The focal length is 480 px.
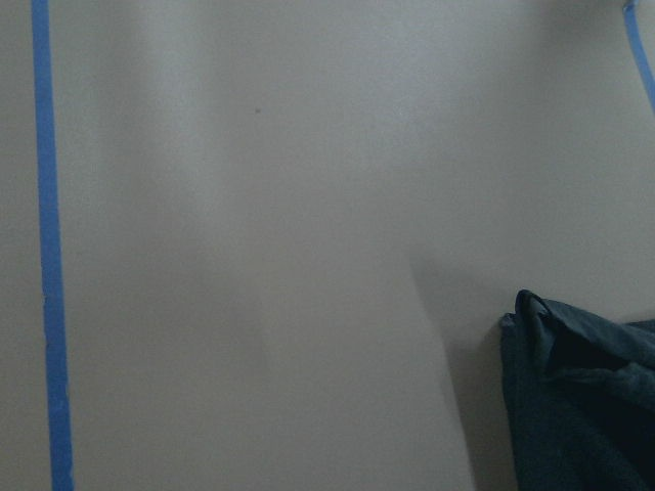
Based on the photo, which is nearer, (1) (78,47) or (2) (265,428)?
(2) (265,428)

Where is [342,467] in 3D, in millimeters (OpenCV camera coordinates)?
(8, 116, 251)

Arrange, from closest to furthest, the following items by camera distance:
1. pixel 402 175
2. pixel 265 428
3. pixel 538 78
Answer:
1. pixel 265 428
2. pixel 402 175
3. pixel 538 78

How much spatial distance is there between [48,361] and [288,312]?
0.125 meters

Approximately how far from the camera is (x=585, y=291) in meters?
0.295

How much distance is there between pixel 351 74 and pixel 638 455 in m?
0.277

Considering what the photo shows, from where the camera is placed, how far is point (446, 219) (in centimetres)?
29.4

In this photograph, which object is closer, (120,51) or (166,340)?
(166,340)

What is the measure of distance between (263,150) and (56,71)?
13.1cm

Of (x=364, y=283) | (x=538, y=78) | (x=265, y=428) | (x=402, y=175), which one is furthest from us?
(x=538, y=78)

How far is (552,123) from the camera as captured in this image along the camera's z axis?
1.056 ft

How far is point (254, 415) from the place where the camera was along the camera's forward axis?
251 millimetres

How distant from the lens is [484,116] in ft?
1.038

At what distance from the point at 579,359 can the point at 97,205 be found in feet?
0.932

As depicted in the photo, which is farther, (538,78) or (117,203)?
(538,78)

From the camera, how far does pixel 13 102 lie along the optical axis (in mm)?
275

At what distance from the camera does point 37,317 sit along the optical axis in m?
0.249

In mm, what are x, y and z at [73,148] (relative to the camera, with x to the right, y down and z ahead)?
(-146, -57, 273)

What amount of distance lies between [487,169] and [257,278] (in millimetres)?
163

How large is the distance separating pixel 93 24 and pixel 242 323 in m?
0.208

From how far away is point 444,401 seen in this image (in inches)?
10.50

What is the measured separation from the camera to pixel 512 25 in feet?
1.109

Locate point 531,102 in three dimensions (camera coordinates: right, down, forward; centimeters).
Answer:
(13.9, -9.9, 32.4)
